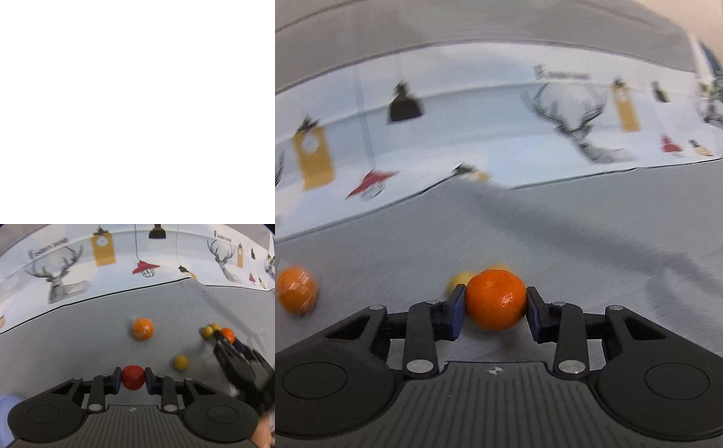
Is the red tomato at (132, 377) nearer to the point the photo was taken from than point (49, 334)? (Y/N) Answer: Y
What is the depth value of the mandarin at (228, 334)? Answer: ~19.2 cm
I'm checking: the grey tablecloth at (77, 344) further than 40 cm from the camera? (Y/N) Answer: N
